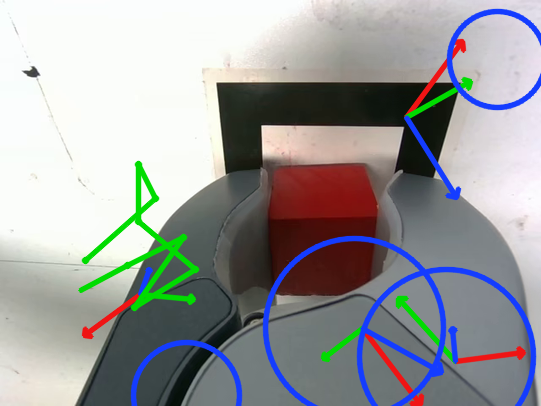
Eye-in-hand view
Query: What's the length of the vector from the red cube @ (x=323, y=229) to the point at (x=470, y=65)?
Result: 0.085 meters
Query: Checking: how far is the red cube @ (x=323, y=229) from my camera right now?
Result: 0.119 meters
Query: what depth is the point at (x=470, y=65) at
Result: 0.125 meters
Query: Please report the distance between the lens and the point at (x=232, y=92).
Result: 0.138 meters
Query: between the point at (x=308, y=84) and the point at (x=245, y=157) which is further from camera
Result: the point at (x=245, y=157)
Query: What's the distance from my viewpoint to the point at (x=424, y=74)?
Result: 0.128 meters
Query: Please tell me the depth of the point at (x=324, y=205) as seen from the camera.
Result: 0.123 meters
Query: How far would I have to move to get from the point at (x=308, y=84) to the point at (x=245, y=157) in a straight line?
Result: 0.043 meters
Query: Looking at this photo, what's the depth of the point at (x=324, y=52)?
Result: 0.126 meters
